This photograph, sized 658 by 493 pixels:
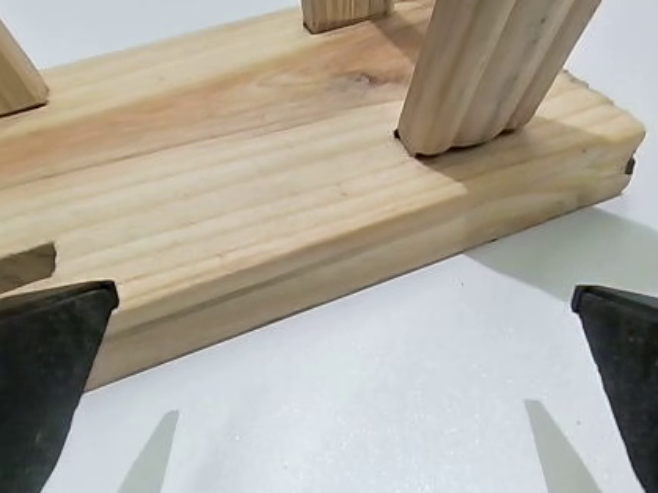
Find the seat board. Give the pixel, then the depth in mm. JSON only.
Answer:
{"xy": [242, 209], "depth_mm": 139}

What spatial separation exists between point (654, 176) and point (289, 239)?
0.132 metres

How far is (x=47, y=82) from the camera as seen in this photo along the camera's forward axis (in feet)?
0.653

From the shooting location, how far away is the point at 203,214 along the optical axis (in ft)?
0.456

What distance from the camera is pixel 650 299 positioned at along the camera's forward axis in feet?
0.267

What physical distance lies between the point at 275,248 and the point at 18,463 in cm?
7.2

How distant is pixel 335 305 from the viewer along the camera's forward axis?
142 mm

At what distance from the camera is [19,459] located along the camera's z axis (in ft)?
0.234

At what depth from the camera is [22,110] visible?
18.7 cm

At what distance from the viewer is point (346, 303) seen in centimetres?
14.2

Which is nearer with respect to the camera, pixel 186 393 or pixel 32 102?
pixel 186 393

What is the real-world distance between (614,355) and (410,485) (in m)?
0.056

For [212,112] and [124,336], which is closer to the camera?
[124,336]

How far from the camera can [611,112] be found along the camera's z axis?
0.155 meters

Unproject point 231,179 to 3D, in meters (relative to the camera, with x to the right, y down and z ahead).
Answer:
(-0.030, -0.020, 0.148)

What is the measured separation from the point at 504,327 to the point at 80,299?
105 mm

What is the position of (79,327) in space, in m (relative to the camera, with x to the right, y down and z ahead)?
(-0.045, 0.015, 0.088)
